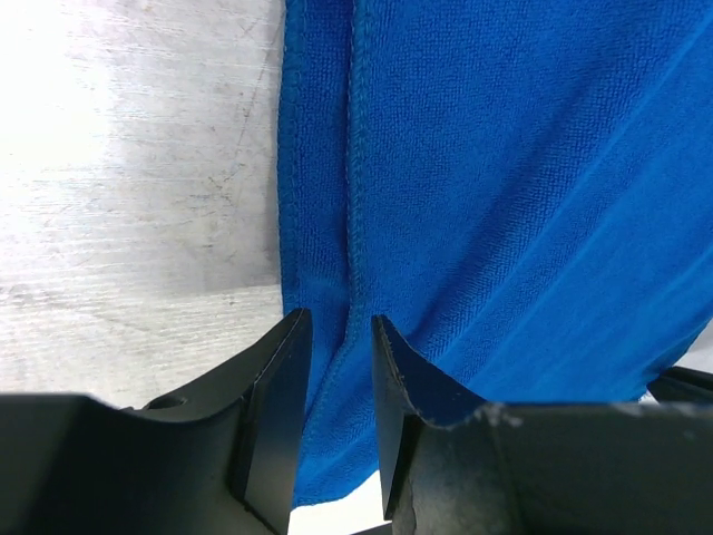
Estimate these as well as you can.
| viewer distance to point (273, 129) | 12.7 centimeters |
| camera-to-point (341, 450) distance | 21.3 centimeters |
| point (50, 304) camera range | 13.8 centimeters |
